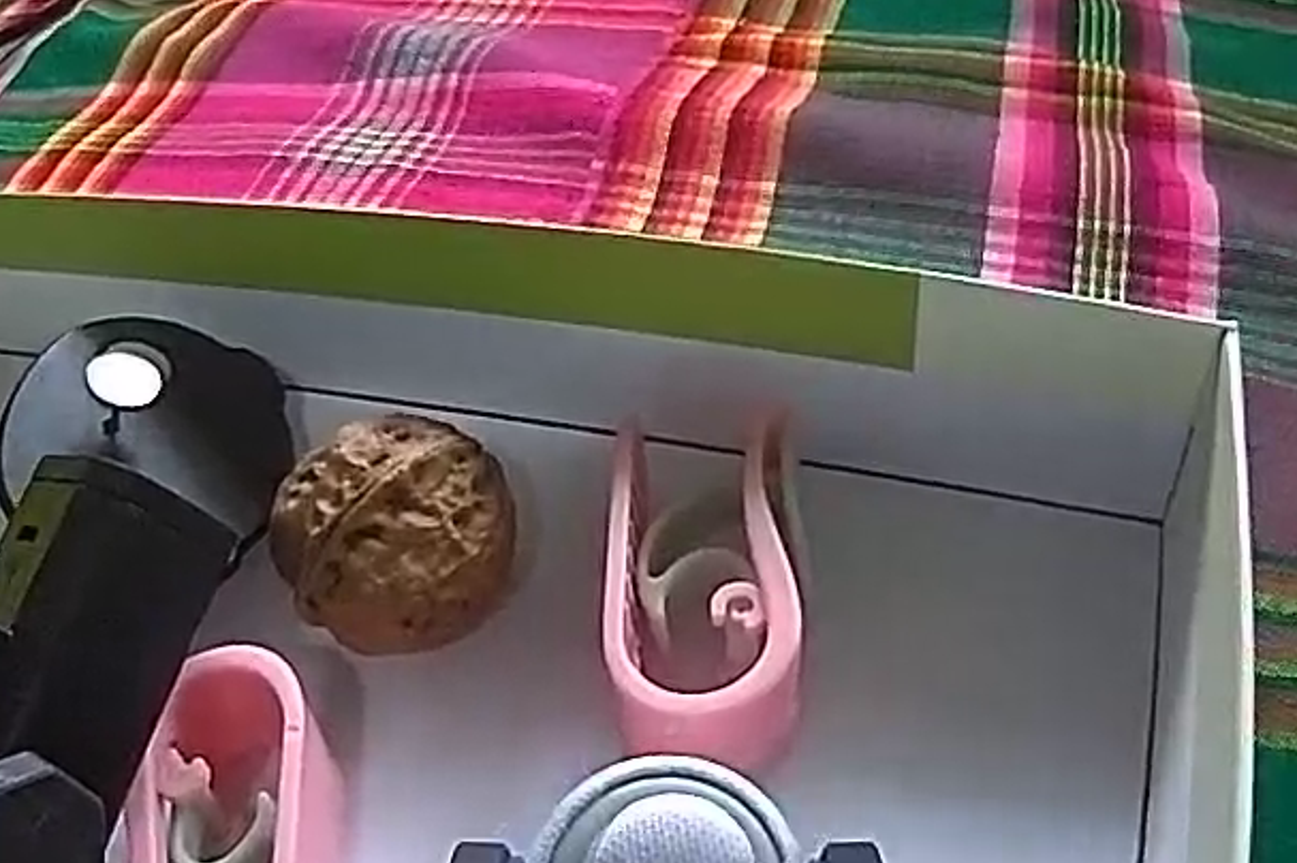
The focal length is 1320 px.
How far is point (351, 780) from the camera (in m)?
0.15
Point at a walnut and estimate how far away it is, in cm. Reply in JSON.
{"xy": [396, 530], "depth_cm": 14.7}
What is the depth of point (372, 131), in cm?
24.2
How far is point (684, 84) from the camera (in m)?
0.24
